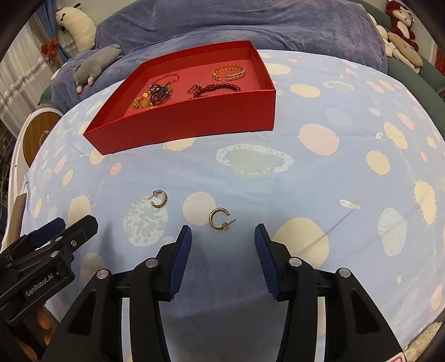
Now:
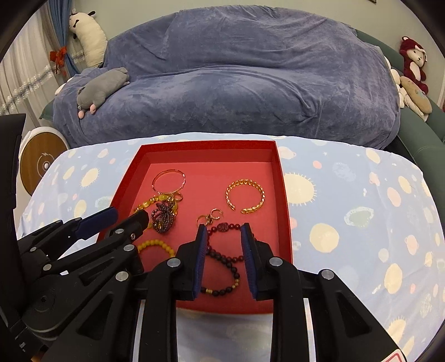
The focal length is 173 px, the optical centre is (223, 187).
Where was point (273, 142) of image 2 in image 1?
[248, 41]
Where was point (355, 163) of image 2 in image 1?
[330, 63]
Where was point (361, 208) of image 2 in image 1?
[339, 82]
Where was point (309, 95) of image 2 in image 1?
[292, 39]
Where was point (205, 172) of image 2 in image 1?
[196, 70]
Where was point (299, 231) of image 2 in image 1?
[279, 86]
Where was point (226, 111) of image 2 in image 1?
hidden
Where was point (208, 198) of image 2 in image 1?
[198, 80]
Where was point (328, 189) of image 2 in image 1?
[303, 70]
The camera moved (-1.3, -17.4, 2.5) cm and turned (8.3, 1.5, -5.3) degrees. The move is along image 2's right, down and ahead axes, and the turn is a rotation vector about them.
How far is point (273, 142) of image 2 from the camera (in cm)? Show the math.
In image 1: (248, 41)
Lens distortion: too large to triangulate
Estimated depth ≈ 26.4 cm
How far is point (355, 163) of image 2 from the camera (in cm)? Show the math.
In image 1: (330, 63)
Lens distortion: too large to triangulate
Estimated depth ≈ 28.5 cm
